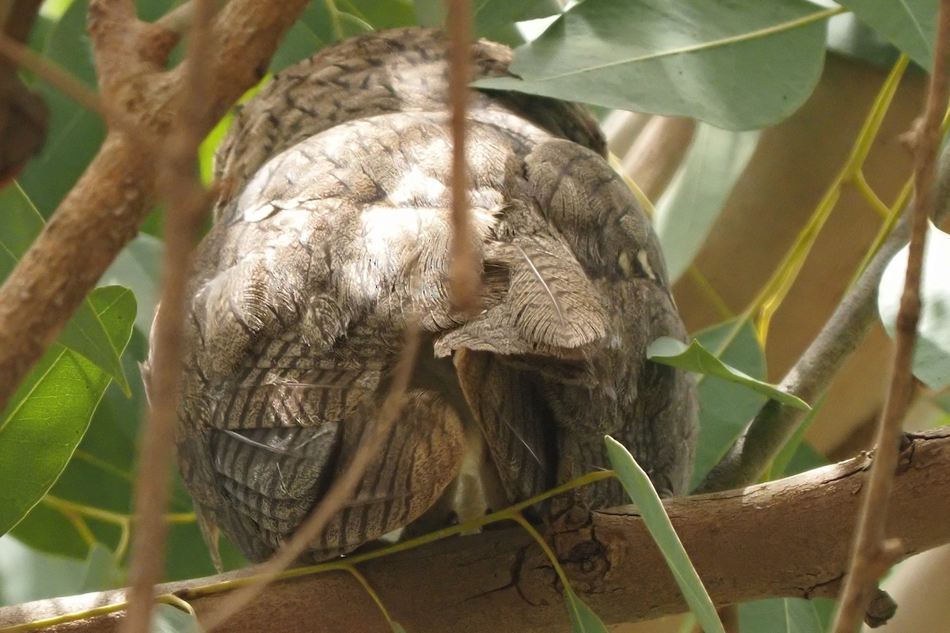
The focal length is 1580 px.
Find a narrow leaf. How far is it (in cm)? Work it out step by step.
Location: (713, 368)
Edge pixels: (651, 343), (808, 406)
Size in pixels = √((808 − 651)² + (406 − 343)²) = 169 px
Physical size ≈ 3.1 cm
Distance from the camera = focal length × physical size / size in pixels = 1580 × 3.1 / 169 = 29.0 cm
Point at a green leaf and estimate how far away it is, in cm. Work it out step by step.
Location: (726, 394)
Edge pixels: (692, 489), (742, 324)
Size in pixels = √((742 − 692)² + (489 − 324)²) = 172 px
Physical size ≈ 4.2 cm
Distance from the camera = focal length × physical size / size in pixels = 1580 × 4.2 / 172 = 38.6 cm
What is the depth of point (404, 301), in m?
0.26
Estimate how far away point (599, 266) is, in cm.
30.1
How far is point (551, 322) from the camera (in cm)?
24.6
